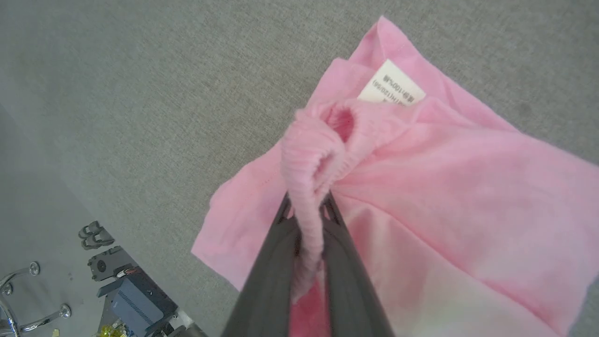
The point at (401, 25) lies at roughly 14.0 cm from the camera.
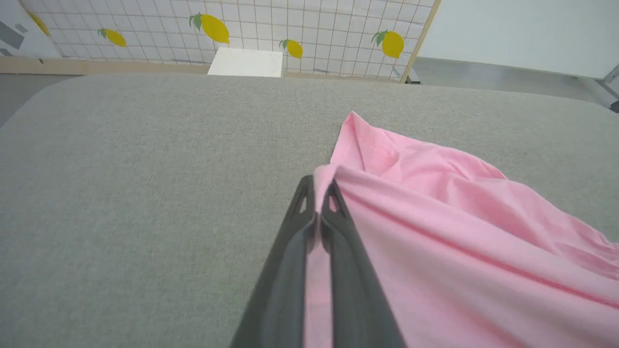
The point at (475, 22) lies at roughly 82.7 cm from the camera.
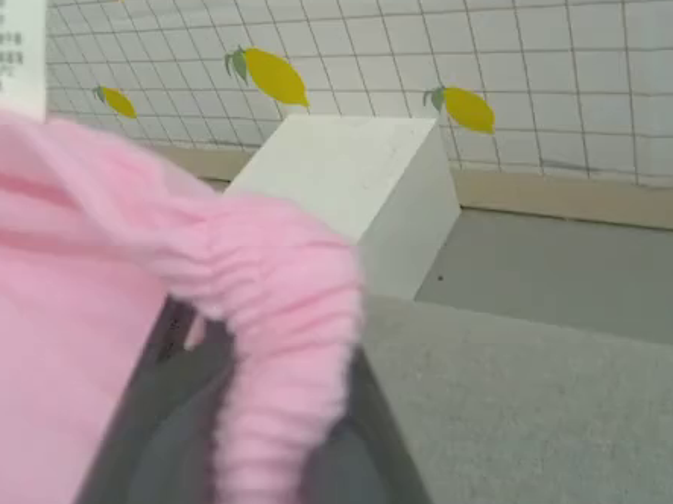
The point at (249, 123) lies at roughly 97.1 cm from the camera.
